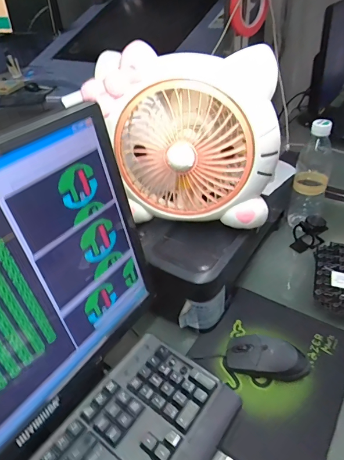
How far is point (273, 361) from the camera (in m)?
0.469
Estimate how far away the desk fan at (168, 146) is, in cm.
49.2
